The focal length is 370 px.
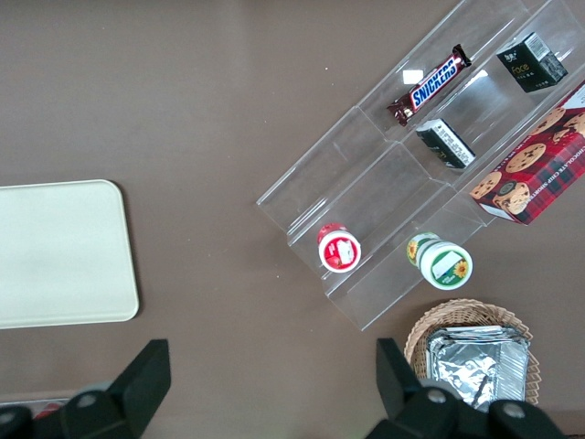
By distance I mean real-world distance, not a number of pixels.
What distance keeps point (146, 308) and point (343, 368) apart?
374 millimetres

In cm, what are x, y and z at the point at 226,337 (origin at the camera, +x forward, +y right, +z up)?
(66.5, -13.2, -22.0)

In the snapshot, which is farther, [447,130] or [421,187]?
[421,187]

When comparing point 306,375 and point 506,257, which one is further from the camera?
point 306,375

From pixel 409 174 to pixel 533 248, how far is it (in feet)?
0.805

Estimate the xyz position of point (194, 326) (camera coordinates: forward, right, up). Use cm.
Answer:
(66.3, -18.9, -20.1)

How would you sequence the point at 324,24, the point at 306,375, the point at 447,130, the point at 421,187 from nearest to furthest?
the point at 447,130
the point at 324,24
the point at 421,187
the point at 306,375

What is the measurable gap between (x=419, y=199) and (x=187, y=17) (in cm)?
47.4

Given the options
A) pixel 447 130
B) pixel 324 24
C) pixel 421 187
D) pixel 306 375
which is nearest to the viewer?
pixel 447 130

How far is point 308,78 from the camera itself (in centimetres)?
58.5

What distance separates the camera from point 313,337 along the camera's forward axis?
25.96 inches

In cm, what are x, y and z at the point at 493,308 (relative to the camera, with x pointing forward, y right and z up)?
(61.2, 32.7, -15.4)

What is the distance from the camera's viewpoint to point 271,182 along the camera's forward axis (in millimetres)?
615

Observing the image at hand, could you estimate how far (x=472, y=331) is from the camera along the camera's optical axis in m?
0.600

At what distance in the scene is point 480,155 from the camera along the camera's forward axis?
1.851ft

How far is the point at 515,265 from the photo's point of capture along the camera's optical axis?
2.058 feet

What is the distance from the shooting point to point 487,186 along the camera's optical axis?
0.484m

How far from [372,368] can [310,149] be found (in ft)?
1.338

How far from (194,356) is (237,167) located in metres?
0.357

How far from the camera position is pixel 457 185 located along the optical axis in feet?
1.787

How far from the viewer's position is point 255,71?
0.585m

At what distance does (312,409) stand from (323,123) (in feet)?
1.707
